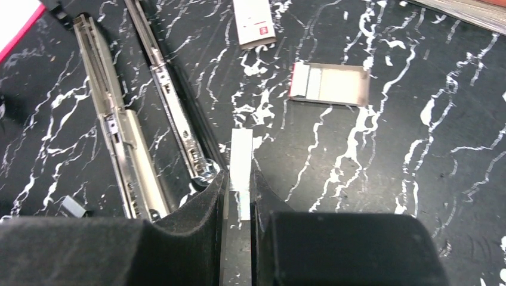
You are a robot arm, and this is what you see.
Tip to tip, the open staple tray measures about 3.0 in.
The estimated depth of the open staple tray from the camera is 10.4 in.
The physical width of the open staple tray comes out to 1.6 in.
